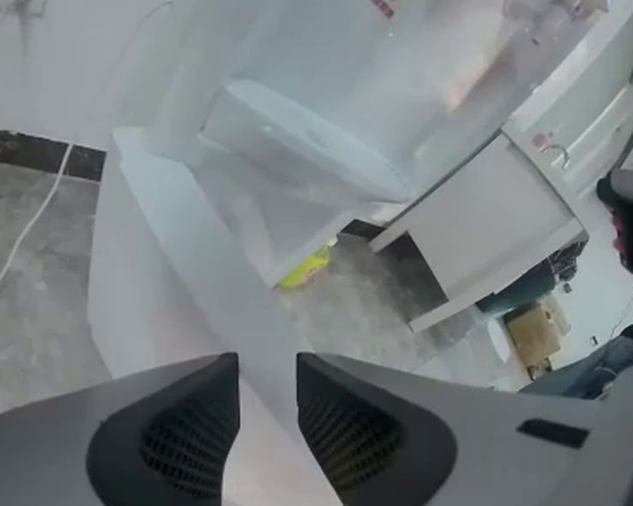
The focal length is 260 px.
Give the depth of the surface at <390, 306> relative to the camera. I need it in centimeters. 108.2
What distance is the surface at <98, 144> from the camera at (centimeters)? 36.5
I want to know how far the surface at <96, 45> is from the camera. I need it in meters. 0.226
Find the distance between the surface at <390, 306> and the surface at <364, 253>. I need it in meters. 0.252
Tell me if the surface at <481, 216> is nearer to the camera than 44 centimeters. No.
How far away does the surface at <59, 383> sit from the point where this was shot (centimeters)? 24.2
